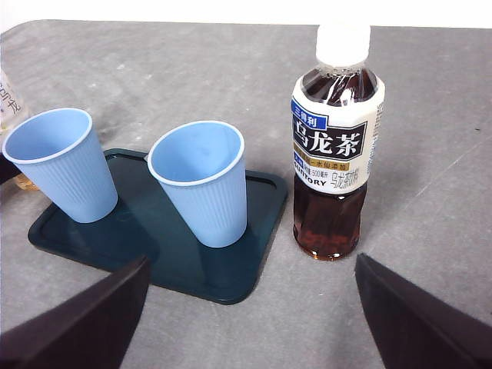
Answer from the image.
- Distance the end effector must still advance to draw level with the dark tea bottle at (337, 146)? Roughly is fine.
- roughly 0.11 m
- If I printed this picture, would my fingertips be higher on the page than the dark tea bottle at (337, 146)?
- no
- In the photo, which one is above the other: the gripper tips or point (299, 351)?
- the gripper tips
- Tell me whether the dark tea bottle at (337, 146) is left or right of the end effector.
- right
